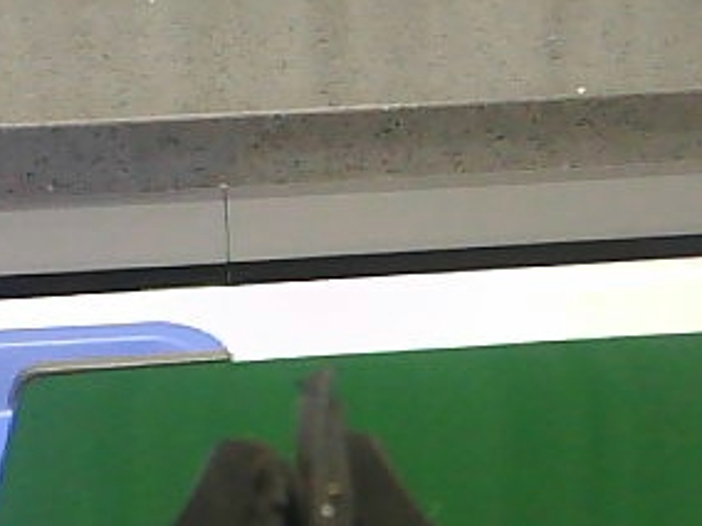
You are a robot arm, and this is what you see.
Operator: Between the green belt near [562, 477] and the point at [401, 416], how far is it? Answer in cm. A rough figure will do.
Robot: ~6 cm
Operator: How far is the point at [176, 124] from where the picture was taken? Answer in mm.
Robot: ~561 mm
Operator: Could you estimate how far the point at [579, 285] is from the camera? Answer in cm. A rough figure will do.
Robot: ~61 cm
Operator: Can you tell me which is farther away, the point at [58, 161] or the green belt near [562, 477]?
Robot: the point at [58, 161]
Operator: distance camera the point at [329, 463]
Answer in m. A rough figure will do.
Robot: ~0.11 m
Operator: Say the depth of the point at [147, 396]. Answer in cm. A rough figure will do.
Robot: ~41 cm
